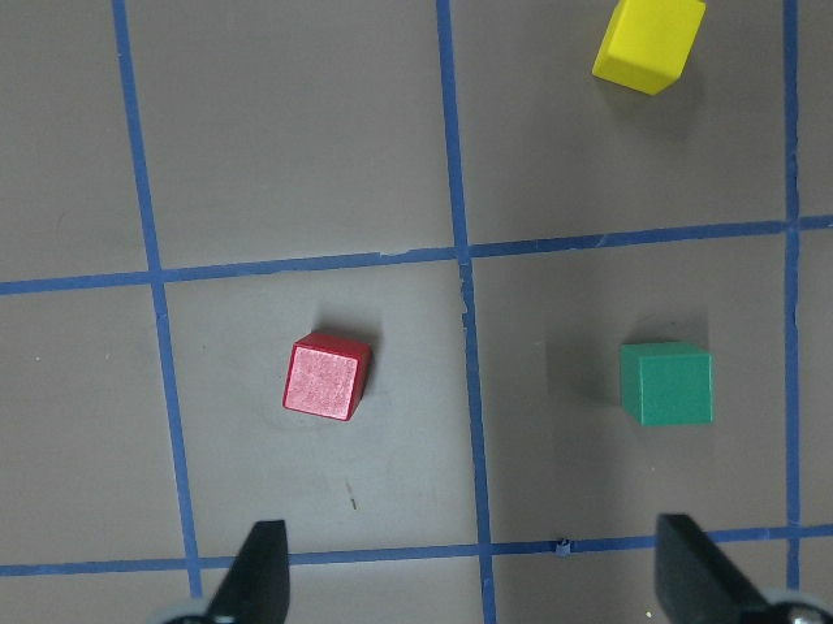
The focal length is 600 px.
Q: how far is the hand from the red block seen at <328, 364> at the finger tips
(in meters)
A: 0.272m
